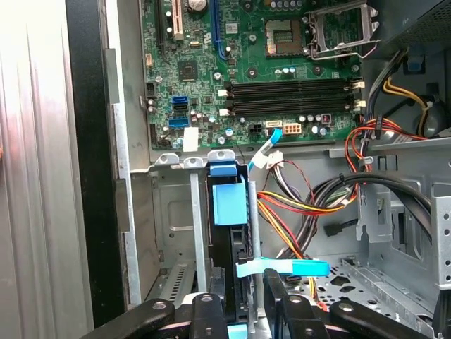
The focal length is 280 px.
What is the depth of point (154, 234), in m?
0.32
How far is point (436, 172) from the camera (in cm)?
21.5
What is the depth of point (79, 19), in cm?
15.3
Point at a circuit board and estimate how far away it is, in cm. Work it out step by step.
Pixel: (262, 38)
Opposite edges: (145, 75), (359, 67)
Span in the image = √((359 − 145)² + (75 − 67)²) = 214 px
Physical span ≈ 24.0 cm
Distance = focal length × physical span / span in the image = 280 × 24.0 / 214 = 31.4 cm
